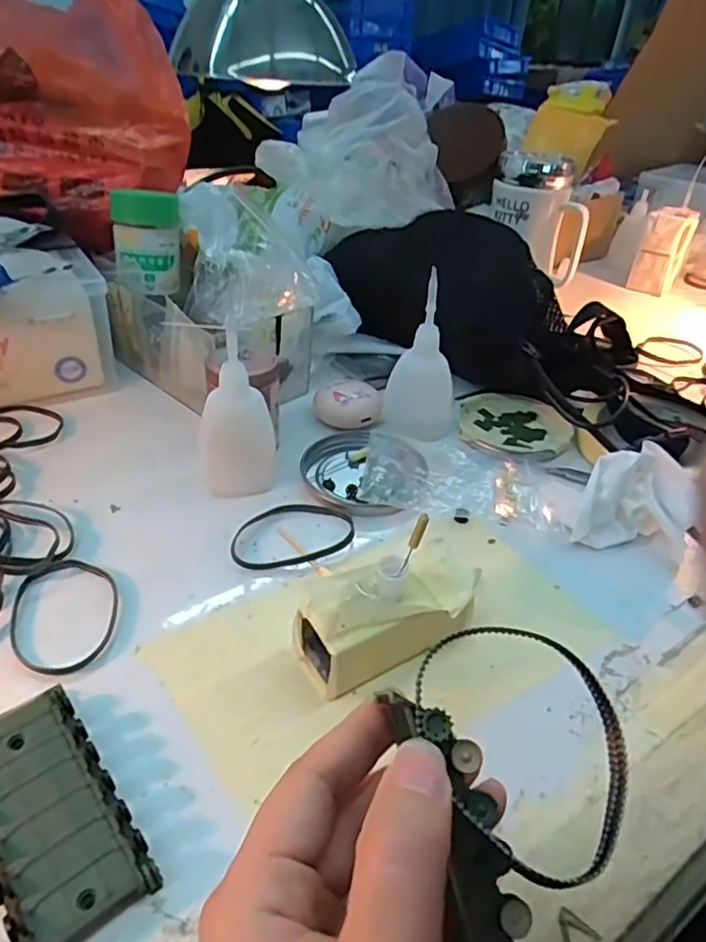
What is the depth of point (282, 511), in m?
0.348
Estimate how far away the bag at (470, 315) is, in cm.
51.3
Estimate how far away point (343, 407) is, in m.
0.433
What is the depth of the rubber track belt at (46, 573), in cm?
29.5
